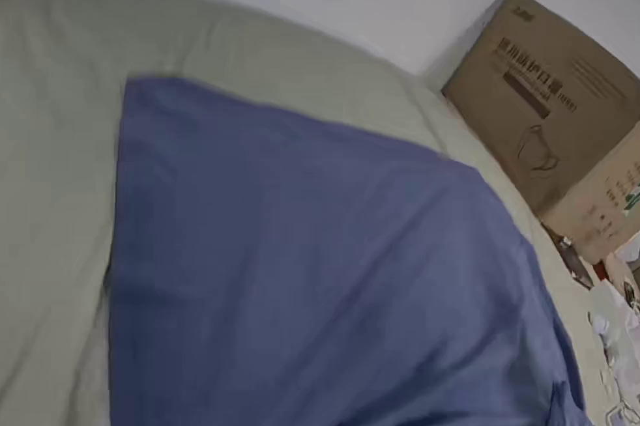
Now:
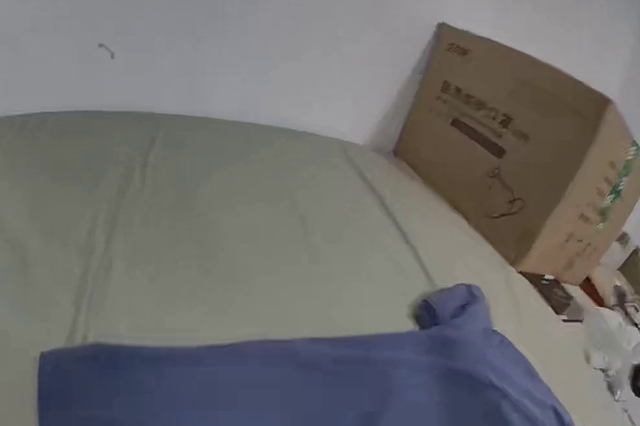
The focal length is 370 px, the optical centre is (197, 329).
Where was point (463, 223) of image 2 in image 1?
[495, 165]
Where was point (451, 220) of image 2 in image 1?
[486, 159]
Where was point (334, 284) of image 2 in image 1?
[374, 157]
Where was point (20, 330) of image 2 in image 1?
[86, 120]
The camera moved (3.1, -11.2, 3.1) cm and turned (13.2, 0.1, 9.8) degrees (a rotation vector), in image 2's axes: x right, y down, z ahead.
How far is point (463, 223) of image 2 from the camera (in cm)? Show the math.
In image 1: (495, 165)
Lens distortion: too large to triangulate
Estimated depth ≈ 77.1 cm
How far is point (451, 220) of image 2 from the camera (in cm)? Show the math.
In image 1: (486, 159)
Lens distortion: too large to triangulate
Estimated depth ≈ 75.6 cm
